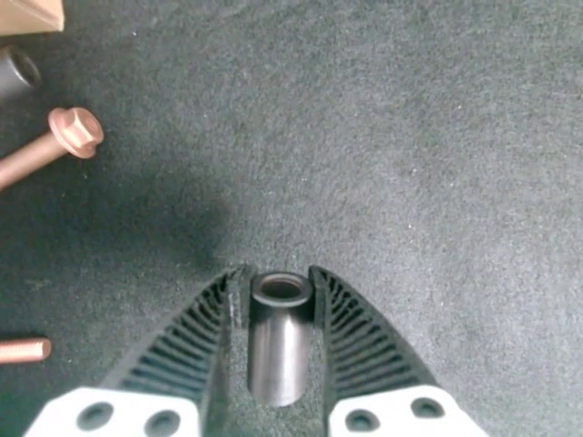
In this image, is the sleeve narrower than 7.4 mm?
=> No
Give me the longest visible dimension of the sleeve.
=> Roughly 40 mm
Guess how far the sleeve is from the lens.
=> Roughly 118 mm
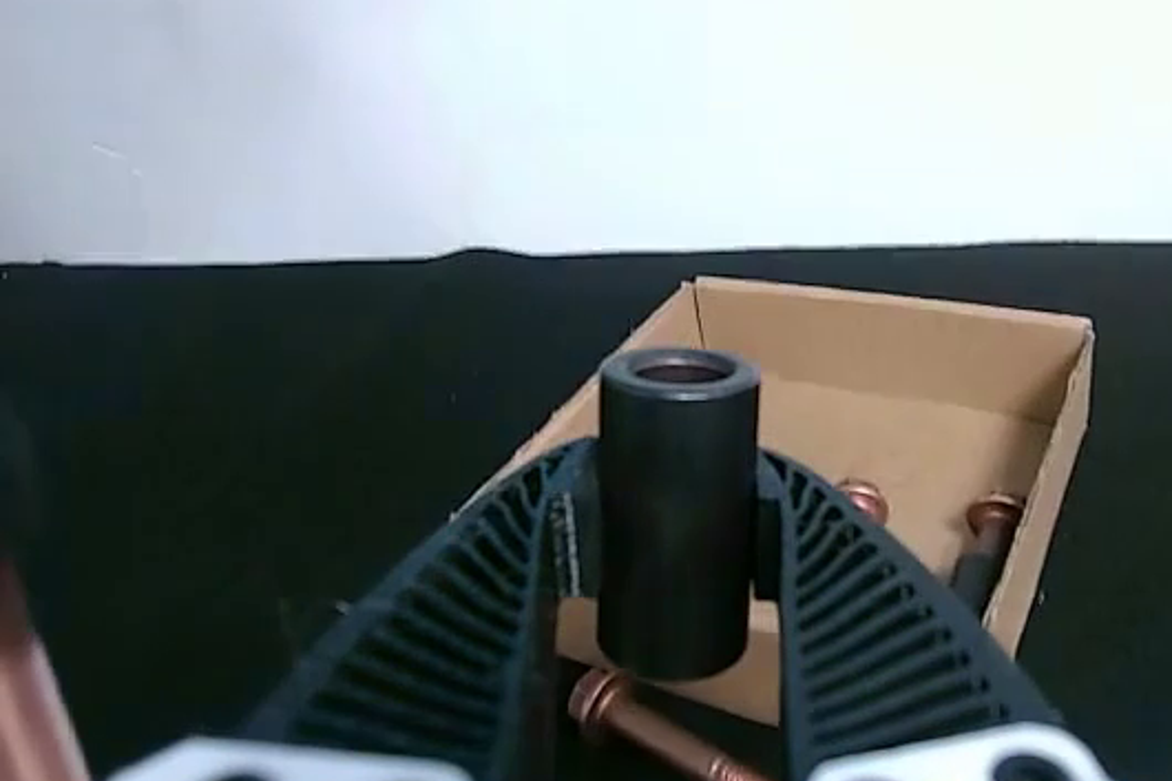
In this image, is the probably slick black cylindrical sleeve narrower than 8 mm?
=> No
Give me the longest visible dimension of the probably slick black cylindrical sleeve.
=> Roughly 41 mm
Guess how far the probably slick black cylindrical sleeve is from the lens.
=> Roughly 118 mm
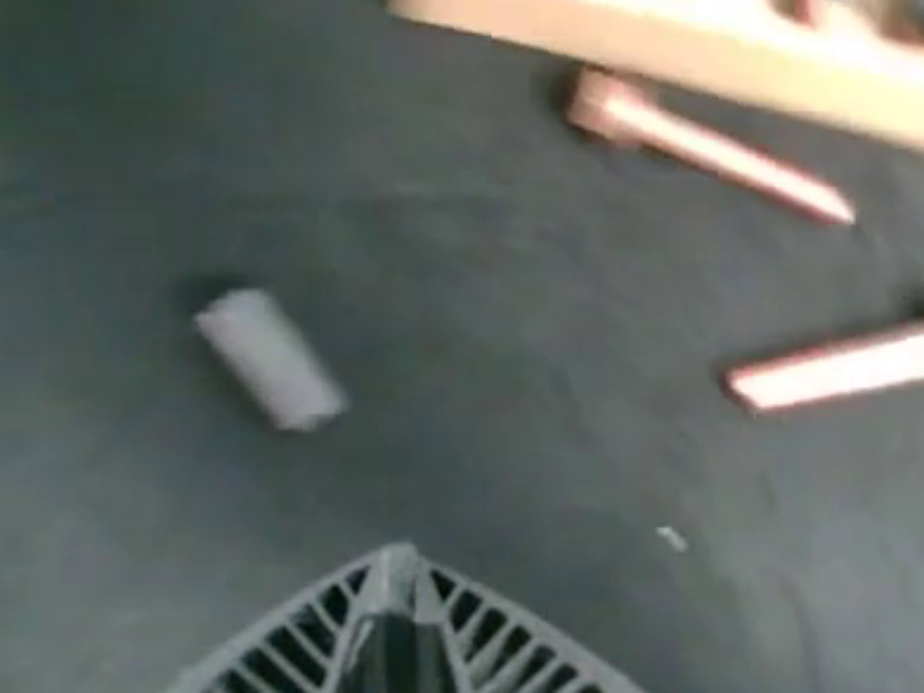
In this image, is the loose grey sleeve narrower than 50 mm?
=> Yes
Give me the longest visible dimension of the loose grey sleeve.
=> Roughly 40 mm
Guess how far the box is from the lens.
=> Roughly 285 mm
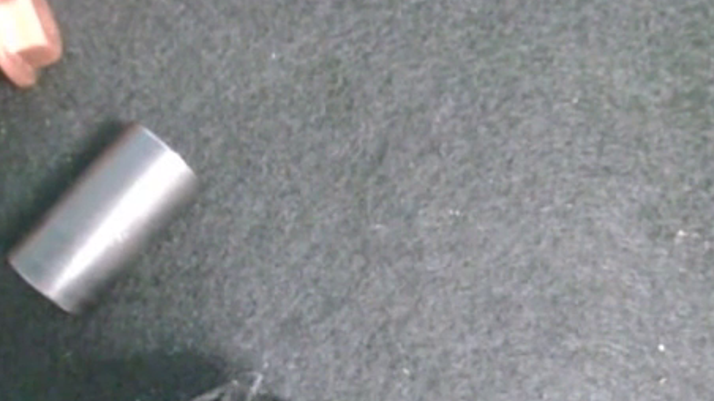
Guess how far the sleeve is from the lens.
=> Roughly 127 mm
